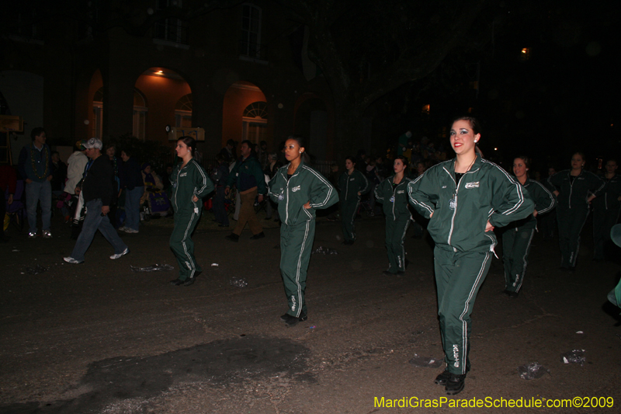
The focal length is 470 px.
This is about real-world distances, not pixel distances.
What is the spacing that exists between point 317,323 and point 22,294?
3778 millimetres

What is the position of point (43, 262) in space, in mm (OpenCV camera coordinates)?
(-4303, 890, 7551)

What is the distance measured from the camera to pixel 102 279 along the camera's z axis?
22.2ft

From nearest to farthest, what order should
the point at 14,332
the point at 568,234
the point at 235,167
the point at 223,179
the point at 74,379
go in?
1. the point at 74,379
2. the point at 14,332
3. the point at 568,234
4. the point at 235,167
5. the point at 223,179

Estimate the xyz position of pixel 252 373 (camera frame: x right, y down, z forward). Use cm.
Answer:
(-49, 142, 400)

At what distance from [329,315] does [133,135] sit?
2002 cm

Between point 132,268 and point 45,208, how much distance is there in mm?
3476

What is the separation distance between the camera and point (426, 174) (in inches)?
159

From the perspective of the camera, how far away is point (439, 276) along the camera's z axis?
3.88m

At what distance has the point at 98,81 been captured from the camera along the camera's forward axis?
21734mm

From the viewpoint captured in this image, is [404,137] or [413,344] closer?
[413,344]

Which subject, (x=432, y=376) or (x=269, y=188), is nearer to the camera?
(x=432, y=376)

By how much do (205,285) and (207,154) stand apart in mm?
15263

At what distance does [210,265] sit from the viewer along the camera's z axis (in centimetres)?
795

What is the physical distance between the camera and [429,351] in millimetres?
4617

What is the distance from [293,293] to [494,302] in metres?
3.01

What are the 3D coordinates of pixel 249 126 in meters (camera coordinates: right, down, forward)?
(-3.44, -4.55, 26.39)

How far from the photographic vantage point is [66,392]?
3.59 metres

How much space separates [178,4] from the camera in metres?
20.4

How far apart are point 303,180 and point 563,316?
3.74m

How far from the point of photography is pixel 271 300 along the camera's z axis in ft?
20.0

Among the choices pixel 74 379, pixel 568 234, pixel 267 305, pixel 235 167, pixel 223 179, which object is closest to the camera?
pixel 74 379

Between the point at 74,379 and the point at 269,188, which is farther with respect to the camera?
the point at 269,188
